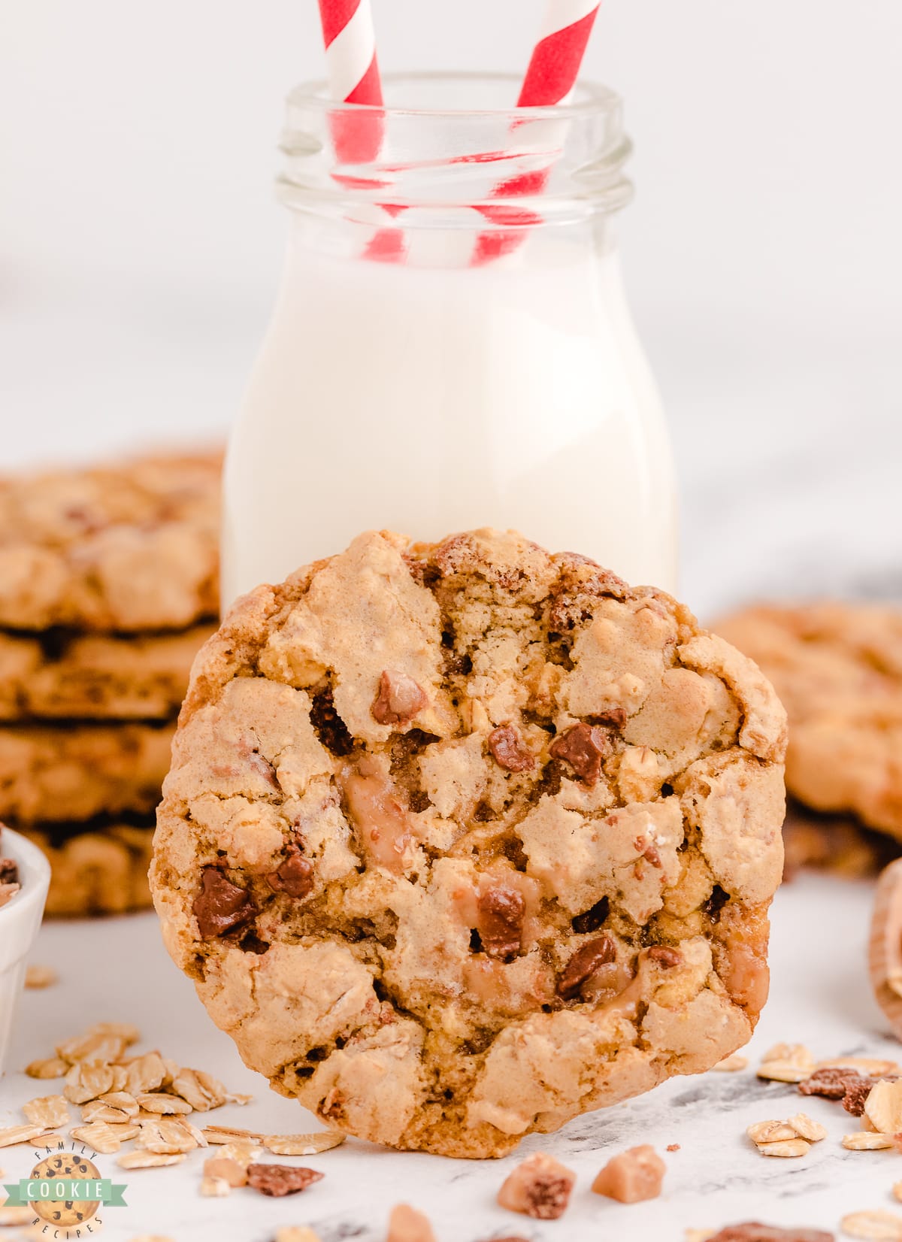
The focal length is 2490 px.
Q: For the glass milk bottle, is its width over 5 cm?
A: yes
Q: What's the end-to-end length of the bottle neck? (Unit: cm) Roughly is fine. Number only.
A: 5
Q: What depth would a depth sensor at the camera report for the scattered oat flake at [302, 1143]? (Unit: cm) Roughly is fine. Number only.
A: 33
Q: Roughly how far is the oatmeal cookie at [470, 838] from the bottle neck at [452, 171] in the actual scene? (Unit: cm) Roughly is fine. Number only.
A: 9
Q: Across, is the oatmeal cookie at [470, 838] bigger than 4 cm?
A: yes
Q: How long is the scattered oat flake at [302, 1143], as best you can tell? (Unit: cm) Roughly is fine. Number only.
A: 1
